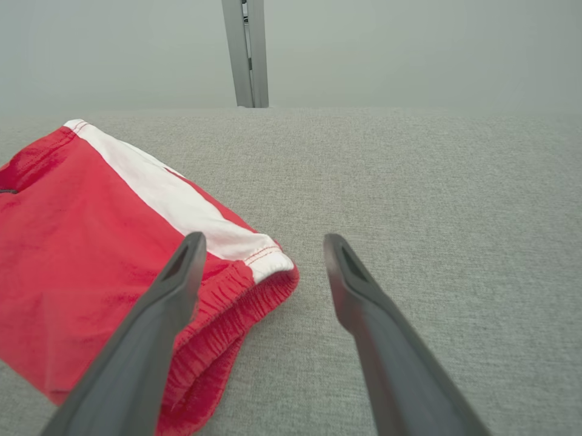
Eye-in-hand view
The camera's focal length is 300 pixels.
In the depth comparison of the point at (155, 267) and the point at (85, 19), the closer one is the point at (155, 267).
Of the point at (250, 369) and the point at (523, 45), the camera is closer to the point at (250, 369).
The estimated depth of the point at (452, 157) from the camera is 289 mm.
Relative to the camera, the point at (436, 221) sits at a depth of 228 mm.
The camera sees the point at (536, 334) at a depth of 172 mm.
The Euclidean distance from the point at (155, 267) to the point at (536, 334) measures 218 mm.
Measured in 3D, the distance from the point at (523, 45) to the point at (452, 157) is 487 mm.
